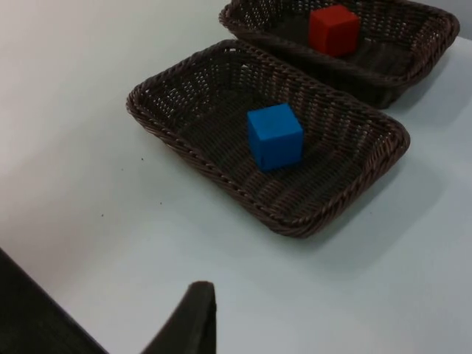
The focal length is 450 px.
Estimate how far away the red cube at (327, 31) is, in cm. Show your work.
Real size ≈ 6.9 cm
Edge pixels: (308, 31), (358, 31)
Apparent size = 358 − 308 = 50 px
Depth = focal length × real size / apparent size = 450 × 6.9 / 50 = 62.1 cm
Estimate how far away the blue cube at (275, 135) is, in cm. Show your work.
Real size ≈ 6.9 cm
Edge pixels: (269, 107), (282, 167)
Apparent size = √((282 − 269)² + (167 − 107)²) = 61 px
Depth = focal length × real size / apparent size = 450 × 6.9 / 61 = 50.9 cm
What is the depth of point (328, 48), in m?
0.623
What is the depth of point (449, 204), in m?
0.487
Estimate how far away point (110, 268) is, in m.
0.454
